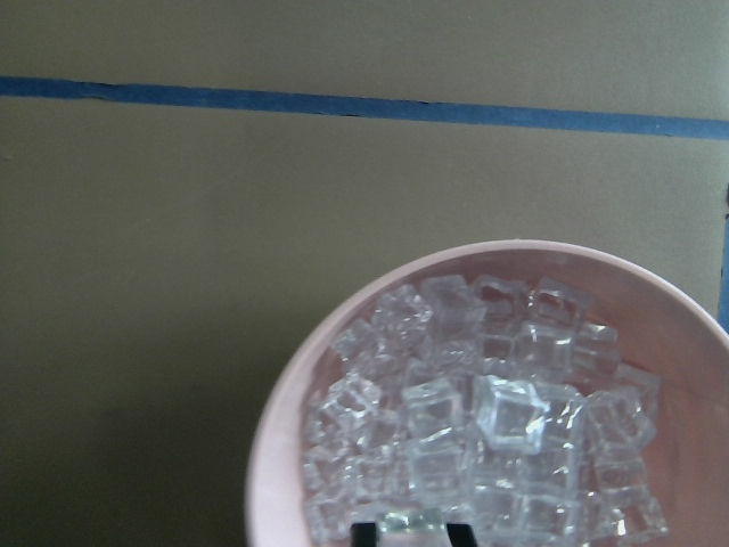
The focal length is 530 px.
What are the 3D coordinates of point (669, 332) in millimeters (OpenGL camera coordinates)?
(124, -25, -215)

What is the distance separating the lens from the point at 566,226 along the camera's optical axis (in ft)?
0.94

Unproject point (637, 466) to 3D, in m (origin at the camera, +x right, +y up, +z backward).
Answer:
(0.124, -0.089, -0.240)

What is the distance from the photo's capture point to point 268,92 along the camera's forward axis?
0.918ft

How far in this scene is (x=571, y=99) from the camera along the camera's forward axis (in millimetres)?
282

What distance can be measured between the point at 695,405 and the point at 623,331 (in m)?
0.04

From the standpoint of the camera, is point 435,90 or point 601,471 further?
point 435,90

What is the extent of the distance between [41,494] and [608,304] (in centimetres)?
31.5

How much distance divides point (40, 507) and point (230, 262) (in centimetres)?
17.5

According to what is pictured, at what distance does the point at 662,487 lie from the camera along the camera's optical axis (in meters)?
0.25

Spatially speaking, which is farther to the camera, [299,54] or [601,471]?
[299,54]

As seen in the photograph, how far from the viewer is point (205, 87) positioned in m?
0.28

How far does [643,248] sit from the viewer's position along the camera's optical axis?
289 mm

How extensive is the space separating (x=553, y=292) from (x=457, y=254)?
73mm

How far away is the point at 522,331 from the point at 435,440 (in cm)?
6.3

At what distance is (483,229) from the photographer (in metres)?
0.29

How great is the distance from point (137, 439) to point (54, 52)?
0.21 meters

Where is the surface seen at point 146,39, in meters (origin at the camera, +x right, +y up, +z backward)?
(-0.115, 0.122, -0.277)

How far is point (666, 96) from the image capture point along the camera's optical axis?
0.927ft

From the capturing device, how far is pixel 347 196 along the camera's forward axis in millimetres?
284
